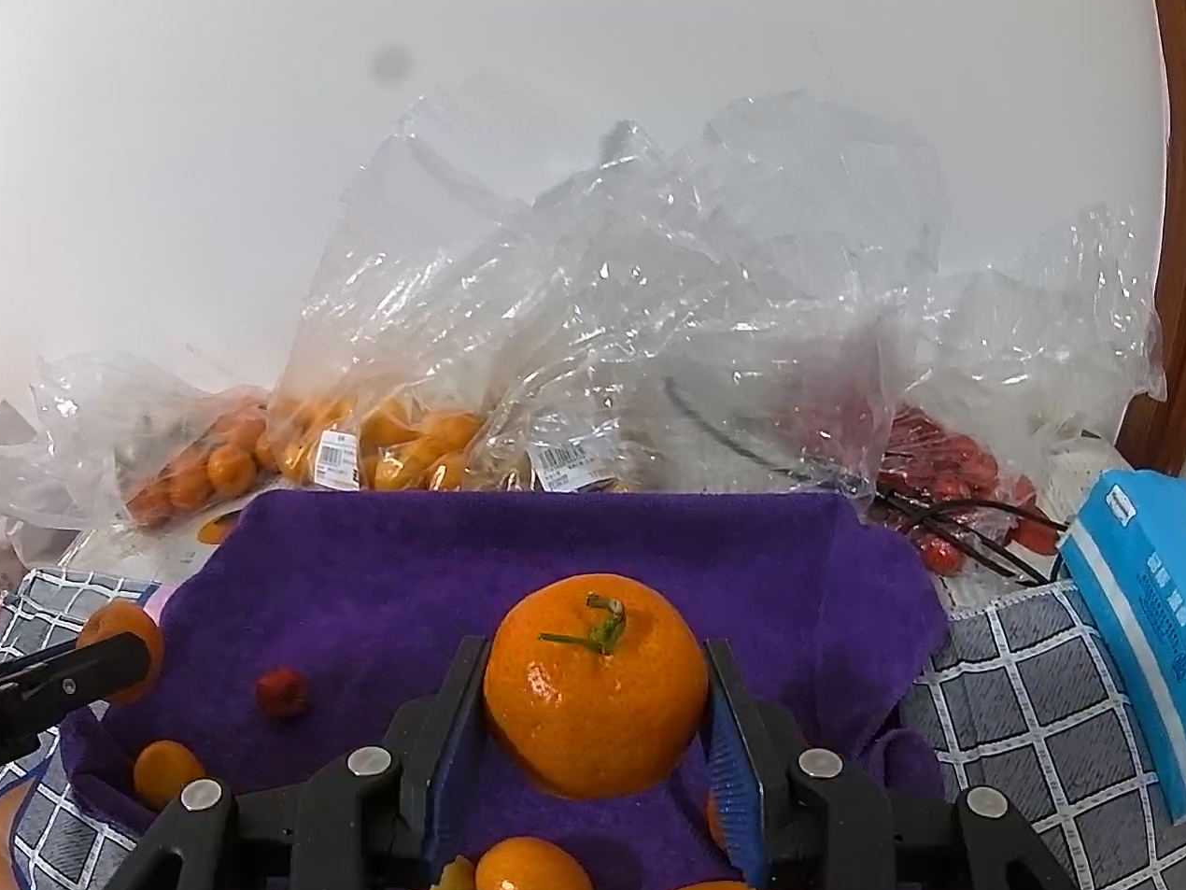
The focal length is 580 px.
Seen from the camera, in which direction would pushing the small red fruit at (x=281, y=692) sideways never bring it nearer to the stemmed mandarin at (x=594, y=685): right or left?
Left

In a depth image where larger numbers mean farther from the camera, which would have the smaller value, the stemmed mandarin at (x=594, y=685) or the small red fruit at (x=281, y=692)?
The stemmed mandarin

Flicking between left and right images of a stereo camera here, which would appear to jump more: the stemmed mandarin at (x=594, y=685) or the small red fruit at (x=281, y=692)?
The stemmed mandarin

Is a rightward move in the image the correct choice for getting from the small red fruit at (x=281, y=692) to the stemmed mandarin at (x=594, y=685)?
Yes

